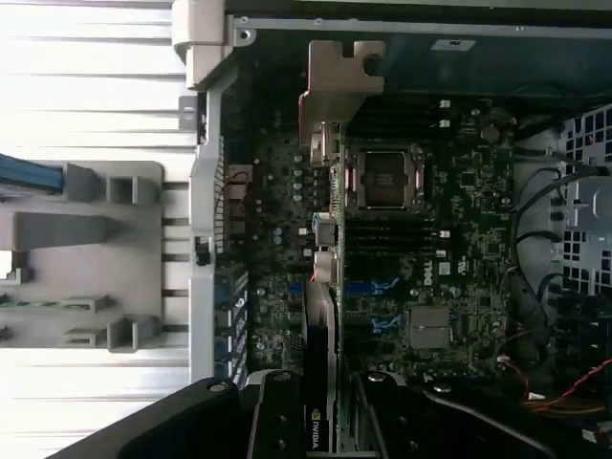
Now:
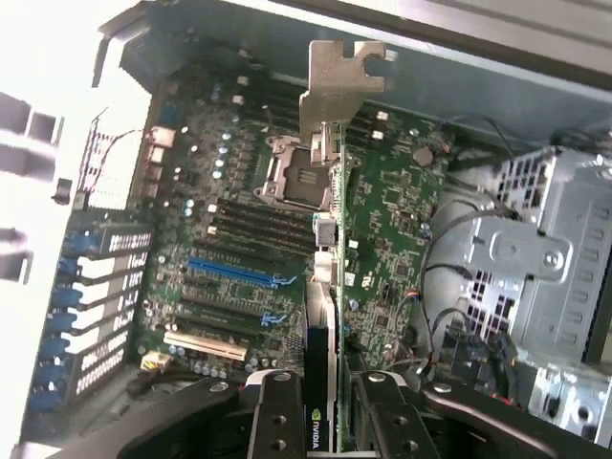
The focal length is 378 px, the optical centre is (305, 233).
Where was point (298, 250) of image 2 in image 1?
[390, 251]
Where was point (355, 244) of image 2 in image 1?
[447, 233]
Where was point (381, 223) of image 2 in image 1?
[463, 207]
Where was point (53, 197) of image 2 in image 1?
[193, 256]
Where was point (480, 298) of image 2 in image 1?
[576, 258]
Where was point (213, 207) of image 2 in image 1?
[303, 230]
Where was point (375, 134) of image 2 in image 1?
[442, 123]
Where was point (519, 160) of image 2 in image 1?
[587, 115]
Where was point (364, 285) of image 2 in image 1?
[461, 271]
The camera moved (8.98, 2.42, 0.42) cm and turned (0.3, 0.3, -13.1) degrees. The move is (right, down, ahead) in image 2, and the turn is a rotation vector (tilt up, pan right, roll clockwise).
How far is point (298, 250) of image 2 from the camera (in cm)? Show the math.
Match in image 1: (390, 251)
Lens distortion: small
Without the rotation = (390, 251) rotated by (-0.3, -0.3, 13.1) degrees = (381, 272)
Shift in x = 381 − 298 = 83 px
Pixels from centre = 381 − 305 = 76 px
Depth = (focal length × move right − pixels from centre × move ahead) ÷ shift = (378 × 8.98 − 76 × 0.42) ÷ 83 = (3394.44 − 31.92) ÷ 83 = 3362.52 ÷ 83 = 40.5 cm
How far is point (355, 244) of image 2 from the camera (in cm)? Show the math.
Match in image 1: (447, 233)
Lens distortion: small
Without the rotation = (447, 233) rotated by (-0.3, -0.3, 13.1) degrees = (441, 267)
Shift in x = 441 − 355 = 86 px
Pixels from centre = 441 − 305 = 136 px
Depth = (focal length × move right − pixels from centre × move ahead) ÷ shift = (378 × 8.98 − 136 × 0.42) ÷ 86 = (3394.44 − 57.12) ÷ 86 = 3337.32 ÷ 86 = 38.8 cm
